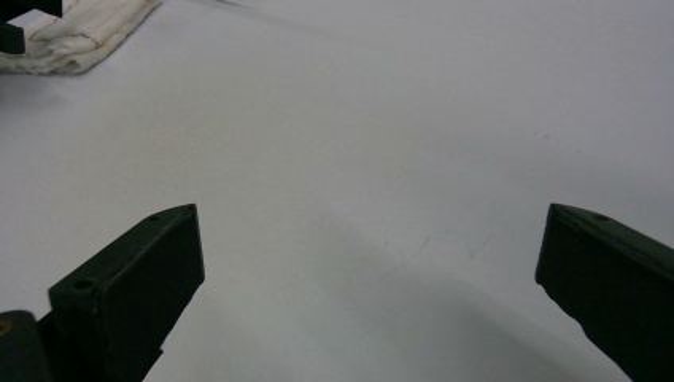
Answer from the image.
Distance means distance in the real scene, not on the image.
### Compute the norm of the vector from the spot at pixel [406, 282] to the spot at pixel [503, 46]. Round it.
Around 17 cm.

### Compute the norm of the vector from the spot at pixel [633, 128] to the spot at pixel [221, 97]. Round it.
Around 24 cm.

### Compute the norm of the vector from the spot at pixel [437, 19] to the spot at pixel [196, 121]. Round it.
Around 19 cm.

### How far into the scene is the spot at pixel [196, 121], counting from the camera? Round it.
The camera is 23 cm from the spot at pixel [196, 121].

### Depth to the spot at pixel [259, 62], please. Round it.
Somewhere near 26 cm.

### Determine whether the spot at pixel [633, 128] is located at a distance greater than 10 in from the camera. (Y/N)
N

